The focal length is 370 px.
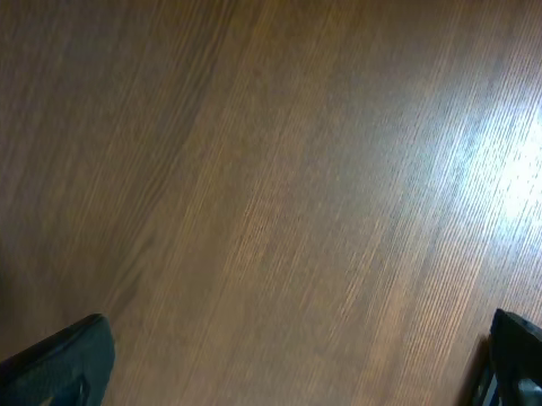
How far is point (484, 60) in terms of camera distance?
32.1cm

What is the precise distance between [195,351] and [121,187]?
0.164m

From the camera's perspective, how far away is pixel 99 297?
342 mm

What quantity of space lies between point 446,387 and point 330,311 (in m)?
0.127

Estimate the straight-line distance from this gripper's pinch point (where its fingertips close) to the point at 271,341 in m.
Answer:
0.256

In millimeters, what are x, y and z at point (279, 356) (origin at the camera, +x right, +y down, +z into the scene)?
(8, 141, 334)

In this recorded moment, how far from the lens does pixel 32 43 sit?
34.3 cm

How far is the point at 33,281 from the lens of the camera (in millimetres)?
346

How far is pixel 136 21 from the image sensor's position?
1.104 ft

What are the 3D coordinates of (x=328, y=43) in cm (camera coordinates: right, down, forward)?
(5.2, -14.4, 32.8)

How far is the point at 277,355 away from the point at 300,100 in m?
0.233

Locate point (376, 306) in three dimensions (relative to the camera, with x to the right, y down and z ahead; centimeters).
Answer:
(9.6, 9.4, 32.9)

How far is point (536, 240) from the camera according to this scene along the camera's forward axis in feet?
1.048

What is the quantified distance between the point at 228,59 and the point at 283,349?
0.268 meters

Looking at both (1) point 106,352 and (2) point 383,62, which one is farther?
(2) point 383,62

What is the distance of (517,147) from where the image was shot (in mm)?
320

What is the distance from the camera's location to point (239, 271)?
33.5 centimetres

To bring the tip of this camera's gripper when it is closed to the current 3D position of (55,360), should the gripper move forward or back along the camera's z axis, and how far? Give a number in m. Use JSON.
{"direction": "back", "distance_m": 0.021}

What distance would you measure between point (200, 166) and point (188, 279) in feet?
0.339

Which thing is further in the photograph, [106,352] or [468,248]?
[468,248]

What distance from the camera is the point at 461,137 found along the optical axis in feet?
1.059

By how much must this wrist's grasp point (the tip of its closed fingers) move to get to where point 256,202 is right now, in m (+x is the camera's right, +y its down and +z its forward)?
(-0.016, -0.035, 0.238)

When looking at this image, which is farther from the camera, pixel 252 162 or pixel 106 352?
pixel 252 162

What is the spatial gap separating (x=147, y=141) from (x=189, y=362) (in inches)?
8.10

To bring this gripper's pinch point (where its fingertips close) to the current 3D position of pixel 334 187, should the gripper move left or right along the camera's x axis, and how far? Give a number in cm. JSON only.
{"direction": "right", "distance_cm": 5.4}
